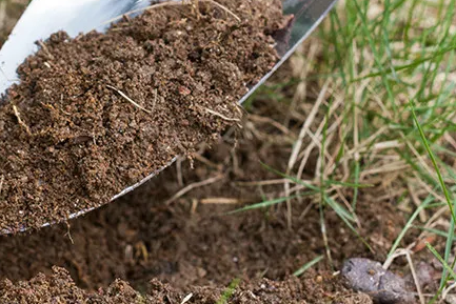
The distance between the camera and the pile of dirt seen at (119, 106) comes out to 43.6 centimetres.
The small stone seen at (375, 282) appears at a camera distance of 44.3 centimetres.
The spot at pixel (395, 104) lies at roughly 48.6 centimetres from the camera.
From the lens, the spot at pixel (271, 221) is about 47.2 centimetres away.
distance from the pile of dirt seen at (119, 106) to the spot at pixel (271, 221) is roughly 7.4 centimetres
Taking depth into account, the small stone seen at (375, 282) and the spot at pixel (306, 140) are 6.6 centimetres apart.
